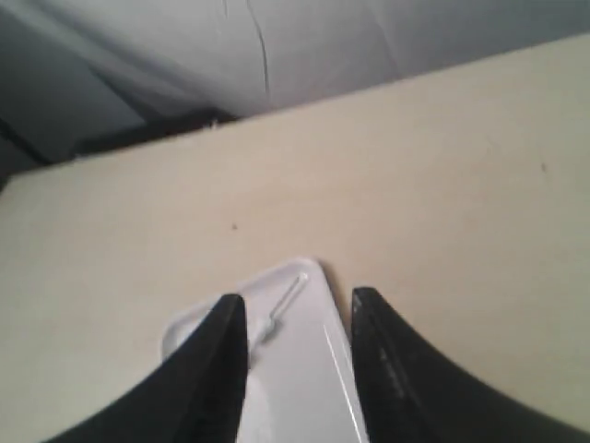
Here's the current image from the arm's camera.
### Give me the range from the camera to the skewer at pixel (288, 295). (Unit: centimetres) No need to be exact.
45 centimetres

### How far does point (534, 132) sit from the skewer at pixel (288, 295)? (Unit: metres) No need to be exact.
0.29 metres

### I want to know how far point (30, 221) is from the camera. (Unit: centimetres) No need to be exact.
78 centimetres

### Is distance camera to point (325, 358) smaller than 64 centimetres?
yes

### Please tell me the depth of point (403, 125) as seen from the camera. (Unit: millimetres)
534 millimetres

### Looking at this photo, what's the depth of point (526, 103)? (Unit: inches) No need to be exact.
19 inches

